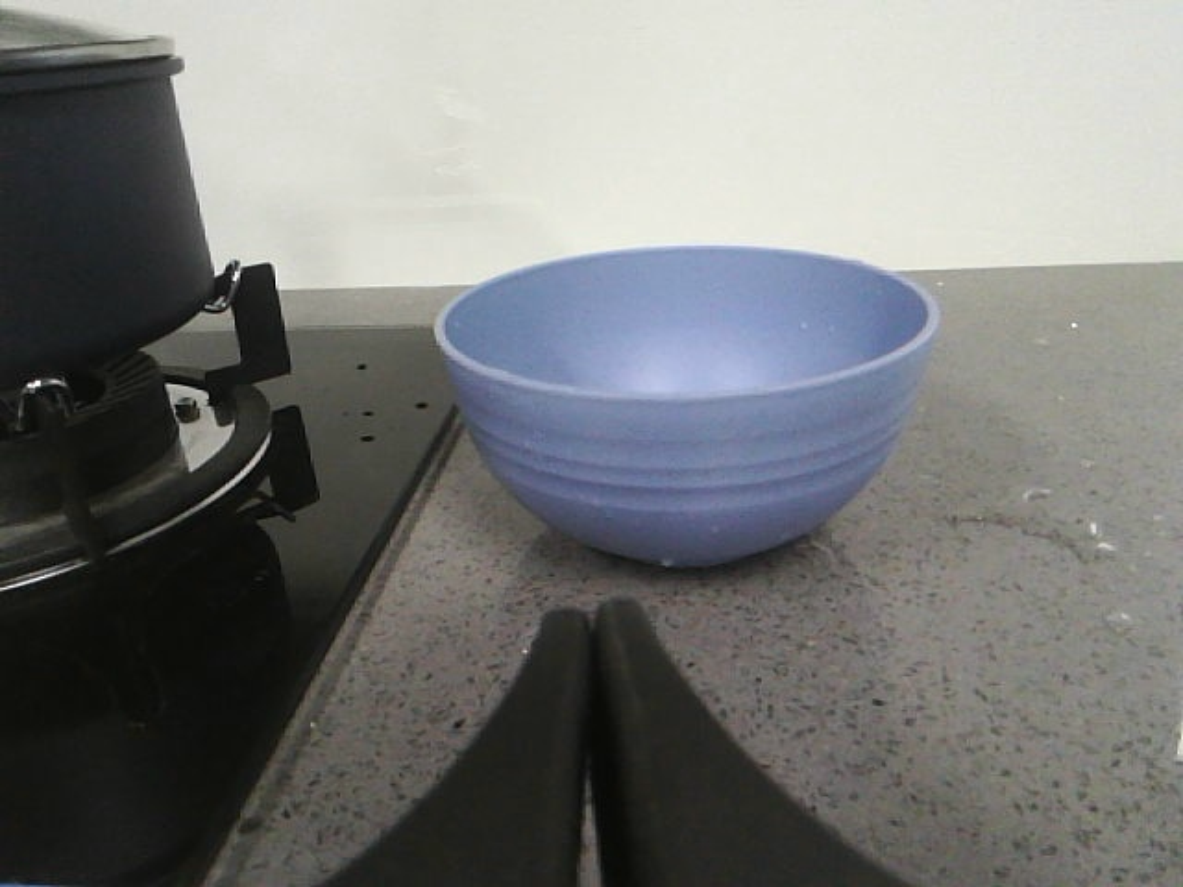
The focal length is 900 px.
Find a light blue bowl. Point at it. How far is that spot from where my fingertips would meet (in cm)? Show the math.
Where the fingertips would meet: at (604, 670), depth ≈ 11.7 cm
Light blue bowl: at (684, 405), depth ≈ 21.1 cm
Ahead = object depth - fingertip depth = 21.1 - 11.7 = 9.4 cm
Right of the fingertips ≈ 1.9 cm
Down from the fingertips ≈ -3.6 cm
Straight-line distance = √(ahead² + right² + down²) = √(9.4² + 1.9² + (-3.6)²) = 10.2 cm
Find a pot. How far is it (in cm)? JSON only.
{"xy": [104, 254], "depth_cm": 27.4}
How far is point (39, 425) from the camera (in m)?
0.27
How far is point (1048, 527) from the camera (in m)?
0.29
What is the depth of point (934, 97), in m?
0.55
